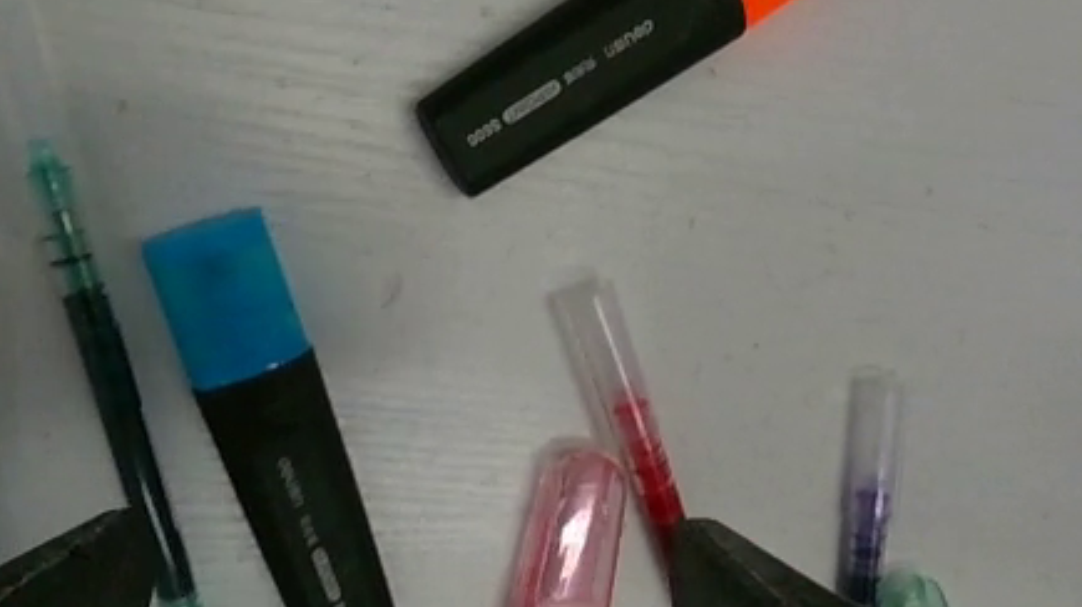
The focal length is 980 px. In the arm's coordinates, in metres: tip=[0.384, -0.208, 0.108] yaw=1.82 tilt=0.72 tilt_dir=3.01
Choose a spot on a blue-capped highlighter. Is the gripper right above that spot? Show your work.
Blue-capped highlighter: at (269, 431)
Spot straight below the gripper: (320, 436)
Offset right in the image ≈ -0.011 m
Offset up in the image ≈ 0.002 m
Image right, in the arm's axes = (cos(yaw), sin(yaw)) = (cos(1.82), sin(1.82)) = (-0.247, 0.969)
Image up, in the arm's axes = (-sin(yaw), cos(yaw)) = (-0.969, -0.247)
Move = offset right × image right + offset up × image up = -0.011 × (-0.247, 0.969) + 0.002 × (-0.969, -0.247) = (0.001, -0.011) m
Goal = tip + move = (0.384, -0.208) + (0.001, -0.011) = (0.385, -0.219) m
Distance to move = √(0.001² + (-0.011)²) = 0.011 m
Lined up (within 0.02 m)? 0.011 < 0.02, so yes
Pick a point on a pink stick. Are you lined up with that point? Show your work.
Pink stick: at (555, 605)
Spot straight below the gripper: (320, 436)
Offset right in the image ≈ 0.059 m
Offset up in the image ≈ -0.049 m
Image right, in the arm's axes = (cos(yaw), sin(yaw)) = (cos(1.82), sin(1.82)) = (-0.247, 0.969)
Image up, in the arm's axes = (-sin(yaw), cos(yaw)) = (-0.969, -0.247)
Move = offset right × image right + offset up × image up = 0.059 × (-0.247, 0.969) + (-0.049) × (-0.969, -0.247) = (0.033, 0.069) m
Goal = tip + move = (0.384, -0.208) + (0.033, 0.069) = (0.417, -0.139) m
Distance to move = √(0.033² + 0.069²) = 0.076 m
Lined up (within 0.02 m)? 0.076 ≥ 0.02, so no
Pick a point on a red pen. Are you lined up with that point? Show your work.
Red pen: at (623, 419)
Spot straight below the gripper: (320, 436)
Offset right in the image ≈ 0.077 m
Offset up in the image ≈ -0.002 m
Image right, in the arm's axes = (cos(yaw), sin(yaw)) = (cos(1.82), sin(1.82)) = (-0.247, 0.969)
Image up, in the arm's axes = (-sin(yaw), cos(yaw)) = (-0.969, -0.247)
Move = offset right × image right + offset up × image up = 0.077 × (-0.247, 0.969) + (-0.002) × (-0.969, -0.247) = (-0.017, 0.075) m
Goal = tip + move = (0.384, -0.208) + (-0.017, 0.075) = (0.367, -0.133) m
Distance to move = √((-0.017)² + 0.075²) = 0.077 m
Lined up (within 0.02 m)? 0.077 ≥ 0.02, so no
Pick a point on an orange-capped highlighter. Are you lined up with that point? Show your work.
Orange-capped highlighter: at (635, 21)
Spot straight below the gripper: (320, 436)
Offset right in the image ≈ 0.069 m
Offset up in the image ≈ 0.088 m
Image right, in the arm's axes = (cos(yaw), sin(yaw)) = (cos(1.82), sin(1.82)) = (-0.247, 0.969)
Image up, in the arm's axes = (-sin(yaw), cos(yaw)) = (-0.969, -0.247)
Move = offset right × image right + offset up × image up = 0.069 × (-0.247, 0.969) + 0.088 × (-0.969, -0.247) = (-0.102, 0.045) m
Goal = tip + move = (0.384, -0.208) + (-0.102, 0.045) = (0.282, -0.163) m
Distance to move = √((-0.102)² + 0.045²) = 0.111 m
Lined up (within 0.02 m)? 0.111 ≥ 0.02, so no
